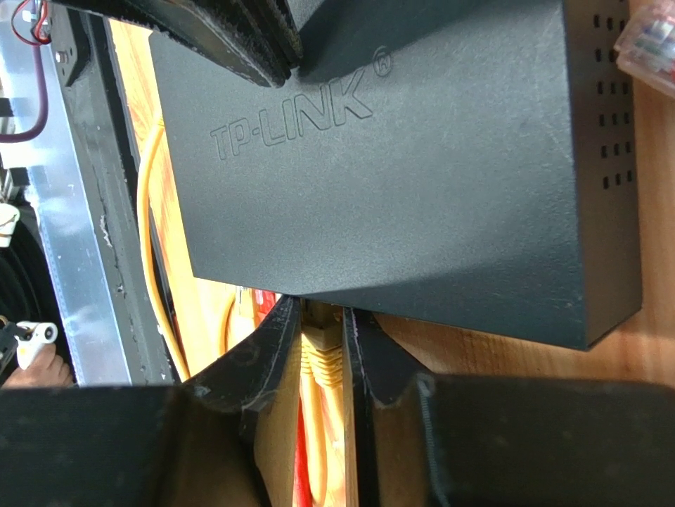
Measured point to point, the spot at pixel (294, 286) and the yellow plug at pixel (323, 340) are 2.2 cm apart.
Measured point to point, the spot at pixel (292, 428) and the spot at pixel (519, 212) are 7.3 cm apart.
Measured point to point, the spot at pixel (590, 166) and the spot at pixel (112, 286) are 41.3 cm apart.
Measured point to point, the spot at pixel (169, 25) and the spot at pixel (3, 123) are 80.1 cm apart.
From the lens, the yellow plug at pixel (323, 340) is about 14.2 cm away.
